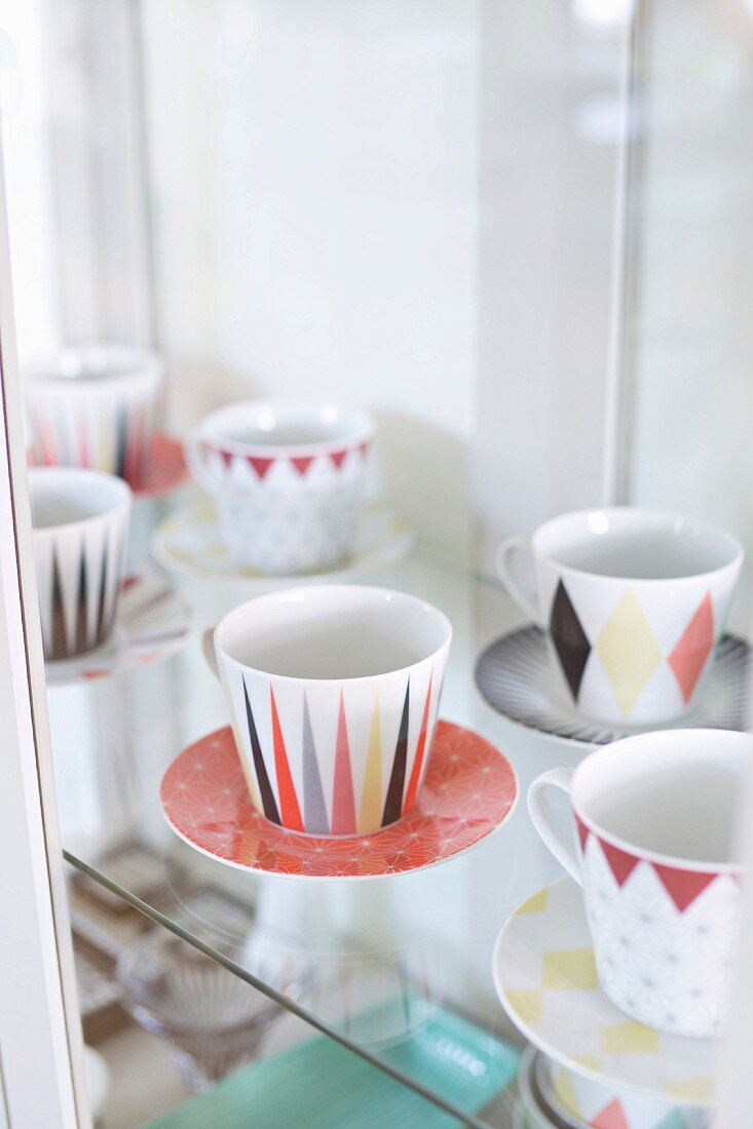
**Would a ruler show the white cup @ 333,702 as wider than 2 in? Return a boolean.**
true

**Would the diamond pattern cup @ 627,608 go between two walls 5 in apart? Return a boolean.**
true

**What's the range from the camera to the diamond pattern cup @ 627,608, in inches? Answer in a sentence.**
The camera's distance to the diamond pattern cup @ 627,608 comes out to 33.5 in.

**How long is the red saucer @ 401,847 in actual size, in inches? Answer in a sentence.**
Along its longest axis, the red saucer @ 401,847 measures 5.8 in.

